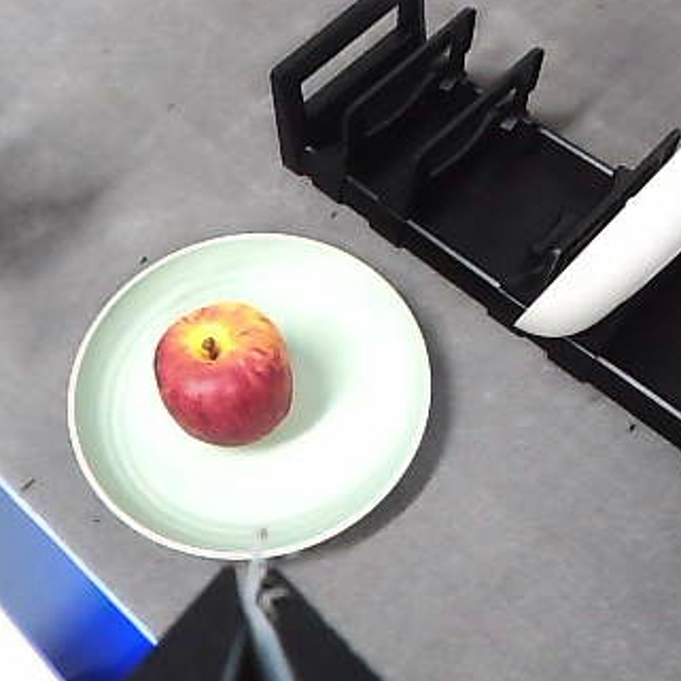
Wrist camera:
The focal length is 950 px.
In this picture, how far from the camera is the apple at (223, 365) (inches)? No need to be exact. Estimated at 19 inches.
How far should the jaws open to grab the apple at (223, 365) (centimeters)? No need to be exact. That'd be about 7 centimeters.
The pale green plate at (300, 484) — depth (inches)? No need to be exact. 20 inches, roughly.
